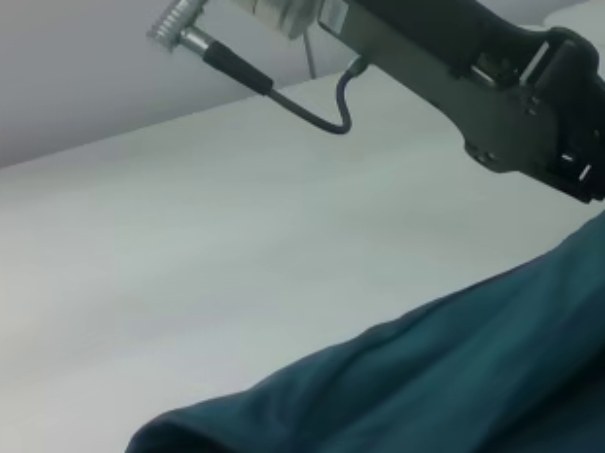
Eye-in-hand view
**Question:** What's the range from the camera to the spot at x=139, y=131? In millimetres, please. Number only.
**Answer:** 842

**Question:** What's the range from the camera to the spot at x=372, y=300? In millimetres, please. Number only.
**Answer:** 549

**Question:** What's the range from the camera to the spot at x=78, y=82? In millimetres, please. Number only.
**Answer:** 847

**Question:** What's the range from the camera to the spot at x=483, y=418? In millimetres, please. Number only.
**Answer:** 443

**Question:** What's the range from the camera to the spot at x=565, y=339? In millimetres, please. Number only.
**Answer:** 462

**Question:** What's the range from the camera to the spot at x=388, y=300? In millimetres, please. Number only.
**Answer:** 546

